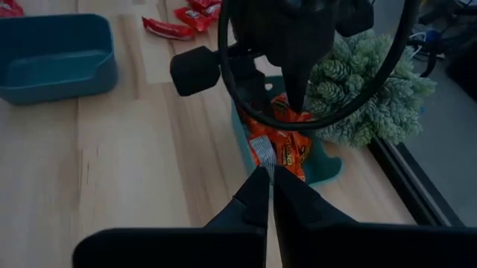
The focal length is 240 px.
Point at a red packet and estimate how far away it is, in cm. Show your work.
Location: (169, 30)
Edge pixels: (143, 25), (194, 35)
Span in pixels = sqrt((194 - 143)^2 + (35 - 25)^2) = 52 px
True span ≈ 8.8 cm
Distance = focal length * true span / span in pixels = 240 * 8.8 / 52 = 40.6 cm
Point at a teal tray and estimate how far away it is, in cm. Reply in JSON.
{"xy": [322, 166], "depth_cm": 30.0}
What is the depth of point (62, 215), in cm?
25.1
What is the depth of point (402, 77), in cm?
25.7
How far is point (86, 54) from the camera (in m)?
0.367
